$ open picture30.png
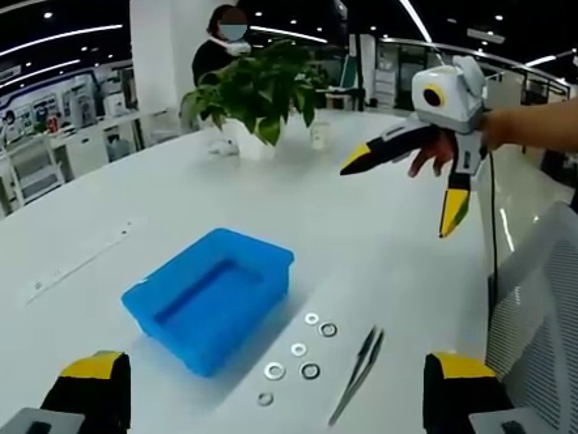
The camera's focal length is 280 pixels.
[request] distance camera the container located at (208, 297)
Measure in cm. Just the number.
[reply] 31.5
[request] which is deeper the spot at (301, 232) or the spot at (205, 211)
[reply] spot at (205, 211)
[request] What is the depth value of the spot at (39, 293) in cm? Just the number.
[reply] 29.4
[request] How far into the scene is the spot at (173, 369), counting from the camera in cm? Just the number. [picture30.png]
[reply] 22.6
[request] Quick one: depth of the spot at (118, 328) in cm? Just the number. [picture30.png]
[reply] 26.3
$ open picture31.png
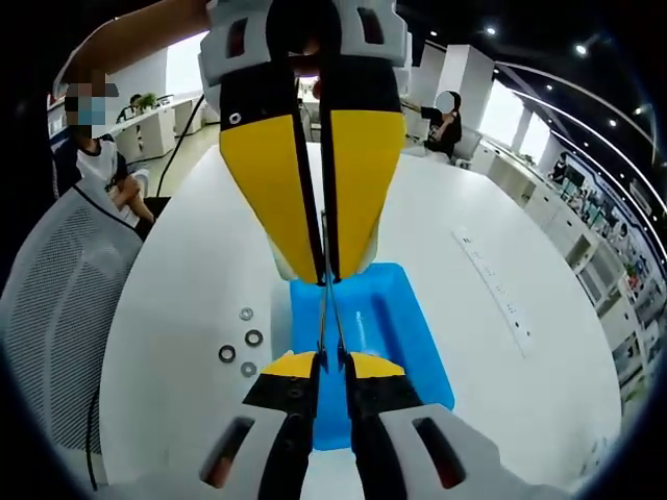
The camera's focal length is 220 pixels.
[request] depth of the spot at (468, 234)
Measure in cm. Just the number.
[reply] 41.1
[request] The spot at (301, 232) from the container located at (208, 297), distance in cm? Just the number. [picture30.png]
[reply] 19.0
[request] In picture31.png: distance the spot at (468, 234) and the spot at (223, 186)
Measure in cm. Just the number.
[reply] 52.4
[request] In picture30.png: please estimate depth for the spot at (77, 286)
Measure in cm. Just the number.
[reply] 31.9
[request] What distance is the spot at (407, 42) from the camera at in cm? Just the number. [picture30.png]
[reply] 451.0
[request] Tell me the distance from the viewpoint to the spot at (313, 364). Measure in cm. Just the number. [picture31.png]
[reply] 8.9
